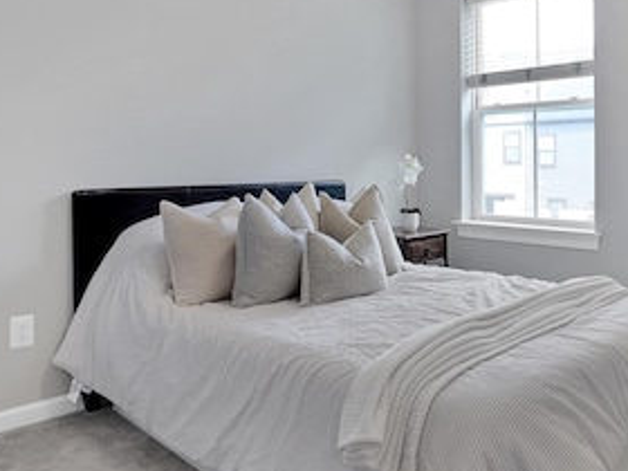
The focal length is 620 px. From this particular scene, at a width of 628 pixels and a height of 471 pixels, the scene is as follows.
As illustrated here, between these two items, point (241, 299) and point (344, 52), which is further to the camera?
point (344, 52)

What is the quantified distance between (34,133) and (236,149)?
1073 mm

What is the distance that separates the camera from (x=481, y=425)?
1483 mm

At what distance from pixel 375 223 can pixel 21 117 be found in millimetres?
1672

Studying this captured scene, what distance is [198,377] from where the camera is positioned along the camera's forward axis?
2.24m

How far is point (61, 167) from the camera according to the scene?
2867 mm

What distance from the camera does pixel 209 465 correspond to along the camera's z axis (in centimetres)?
221

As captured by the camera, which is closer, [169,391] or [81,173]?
[169,391]

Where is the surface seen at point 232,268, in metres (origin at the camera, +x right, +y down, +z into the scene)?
(-0.33, 0.12, 2.60)

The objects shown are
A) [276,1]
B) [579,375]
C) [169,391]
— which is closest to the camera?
[579,375]

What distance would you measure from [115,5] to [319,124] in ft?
4.75

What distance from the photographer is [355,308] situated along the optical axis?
238cm

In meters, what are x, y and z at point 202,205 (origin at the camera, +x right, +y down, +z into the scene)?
(-0.54, -0.16, 3.11)

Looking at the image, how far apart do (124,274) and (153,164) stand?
2.18 ft

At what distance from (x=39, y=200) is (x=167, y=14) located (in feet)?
3.69

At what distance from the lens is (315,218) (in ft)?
9.78

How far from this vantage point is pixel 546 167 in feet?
12.8

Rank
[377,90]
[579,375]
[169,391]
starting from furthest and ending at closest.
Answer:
[377,90]
[169,391]
[579,375]

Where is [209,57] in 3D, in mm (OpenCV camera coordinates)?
(-565, -983, 3324)

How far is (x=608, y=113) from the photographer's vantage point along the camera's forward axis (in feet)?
11.5

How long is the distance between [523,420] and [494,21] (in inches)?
129

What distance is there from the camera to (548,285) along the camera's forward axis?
2500 millimetres

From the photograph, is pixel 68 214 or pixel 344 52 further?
pixel 344 52
